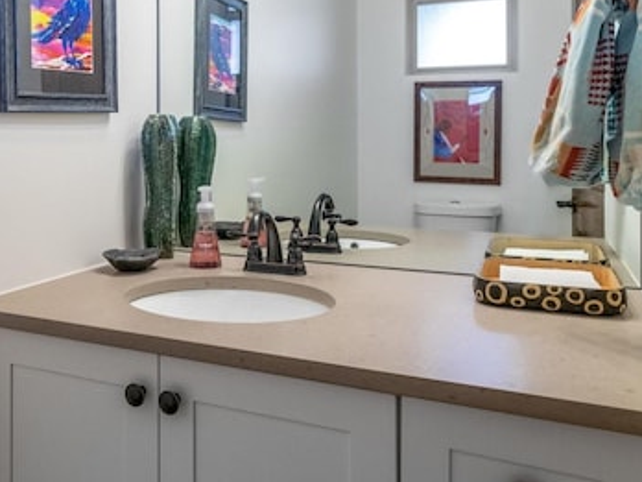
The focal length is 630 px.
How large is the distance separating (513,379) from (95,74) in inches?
42.8

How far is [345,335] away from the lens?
1.02m

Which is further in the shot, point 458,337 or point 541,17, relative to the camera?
point 541,17

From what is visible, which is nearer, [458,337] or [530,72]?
[458,337]

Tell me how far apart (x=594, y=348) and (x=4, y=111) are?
1102mm

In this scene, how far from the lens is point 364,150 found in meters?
1.58

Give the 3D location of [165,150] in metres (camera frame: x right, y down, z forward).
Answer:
(-0.39, -0.23, 1.53)

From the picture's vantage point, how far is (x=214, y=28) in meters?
1.69

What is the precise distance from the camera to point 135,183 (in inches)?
62.8

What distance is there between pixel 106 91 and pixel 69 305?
0.55 meters

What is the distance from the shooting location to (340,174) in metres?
1.61

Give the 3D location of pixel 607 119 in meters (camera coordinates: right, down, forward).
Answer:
(0.40, -0.18, 0.94)

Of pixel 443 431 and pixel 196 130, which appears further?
pixel 196 130

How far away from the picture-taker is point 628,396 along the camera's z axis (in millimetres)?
816

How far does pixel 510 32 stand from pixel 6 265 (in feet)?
3.89

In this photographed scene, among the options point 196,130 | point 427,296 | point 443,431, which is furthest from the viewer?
point 196,130

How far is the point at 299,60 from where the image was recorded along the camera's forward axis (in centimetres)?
165

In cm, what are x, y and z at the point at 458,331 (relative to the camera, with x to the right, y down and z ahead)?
(21, 14, 105)

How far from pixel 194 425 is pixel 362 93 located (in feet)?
2.98

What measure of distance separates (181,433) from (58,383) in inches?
10.2

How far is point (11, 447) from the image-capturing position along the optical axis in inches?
45.0

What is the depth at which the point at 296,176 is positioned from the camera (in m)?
1.68

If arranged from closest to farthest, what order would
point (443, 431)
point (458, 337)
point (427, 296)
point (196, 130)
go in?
point (443, 431), point (458, 337), point (427, 296), point (196, 130)
